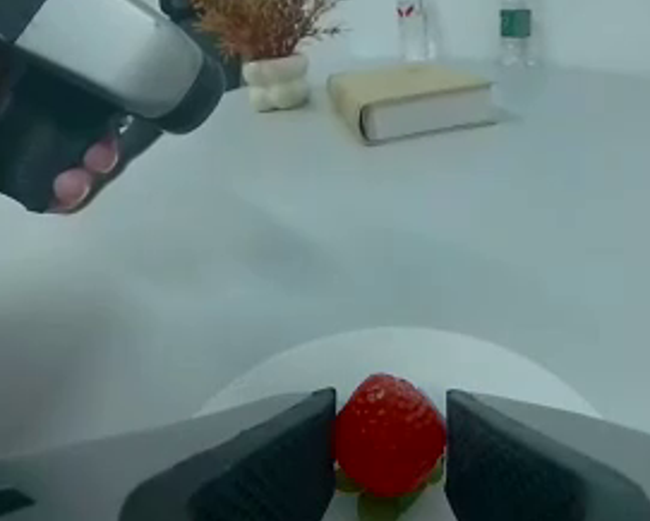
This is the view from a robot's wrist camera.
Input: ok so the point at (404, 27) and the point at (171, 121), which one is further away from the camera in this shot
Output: point at (404, 27)
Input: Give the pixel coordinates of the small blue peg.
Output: Can't see any small blue peg.
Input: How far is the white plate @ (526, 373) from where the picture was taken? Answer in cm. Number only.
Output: 11.2
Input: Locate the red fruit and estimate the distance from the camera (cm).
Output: (389, 440), 10.5 centimeters
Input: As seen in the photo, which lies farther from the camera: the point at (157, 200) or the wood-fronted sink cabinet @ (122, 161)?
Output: Not in frame.
